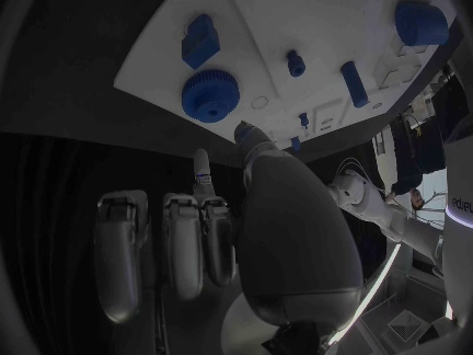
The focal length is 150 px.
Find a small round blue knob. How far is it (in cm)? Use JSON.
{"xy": [295, 63], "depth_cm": 9.2}
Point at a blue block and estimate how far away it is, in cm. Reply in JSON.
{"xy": [202, 41], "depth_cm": 6.7}
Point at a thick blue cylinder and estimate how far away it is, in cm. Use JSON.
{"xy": [349, 73], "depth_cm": 10.4}
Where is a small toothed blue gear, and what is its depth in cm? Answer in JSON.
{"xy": [209, 95], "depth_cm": 12.2}
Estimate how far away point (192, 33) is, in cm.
7.1
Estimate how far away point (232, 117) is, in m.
0.201
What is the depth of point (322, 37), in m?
0.080
